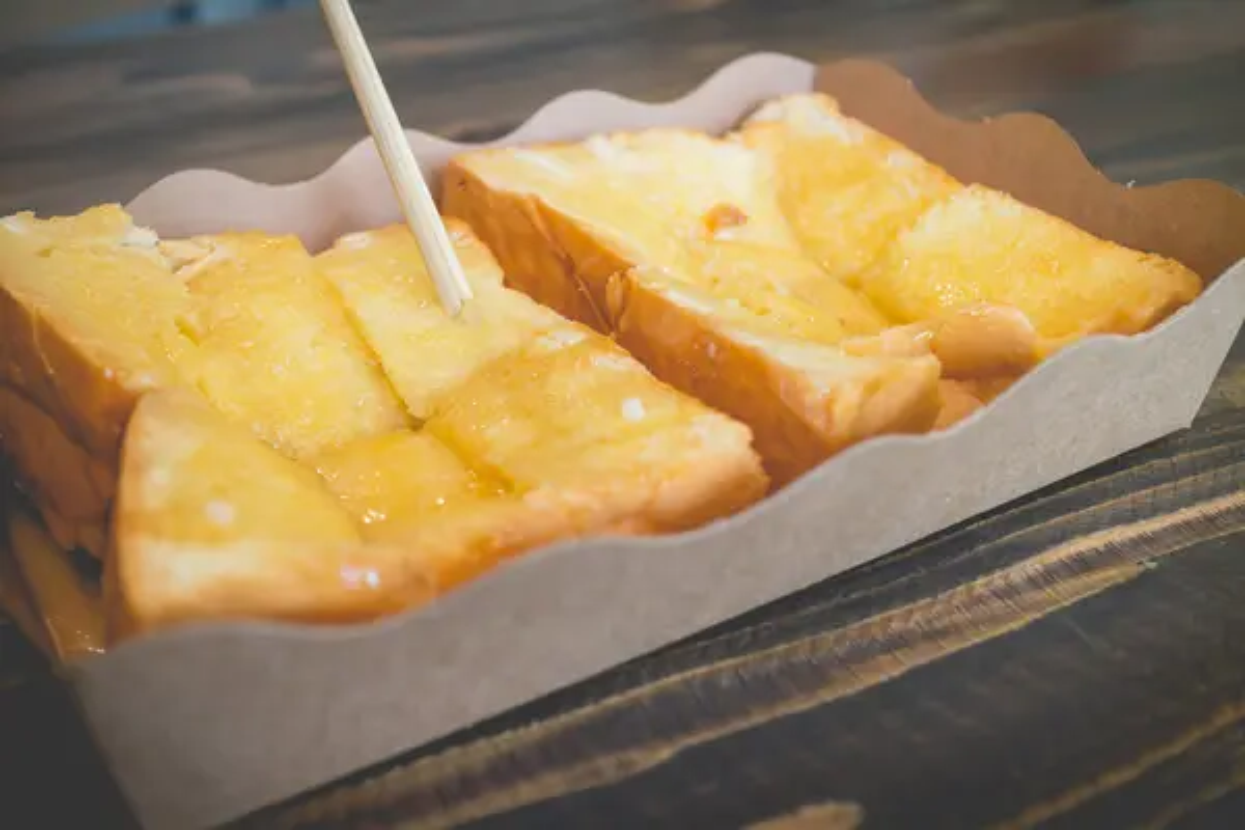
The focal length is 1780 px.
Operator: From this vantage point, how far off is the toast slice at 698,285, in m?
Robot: Maybe 0.302 m.
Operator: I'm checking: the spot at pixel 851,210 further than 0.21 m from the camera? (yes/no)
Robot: Yes.
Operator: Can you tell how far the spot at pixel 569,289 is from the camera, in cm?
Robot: Looks like 30.9 cm.
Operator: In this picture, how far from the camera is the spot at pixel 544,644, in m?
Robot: Close to 0.238 m.
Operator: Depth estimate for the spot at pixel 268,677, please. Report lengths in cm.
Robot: Approximately 22.0 cm.
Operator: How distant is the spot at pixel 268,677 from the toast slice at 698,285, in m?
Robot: About 0.114 m, straight-line.
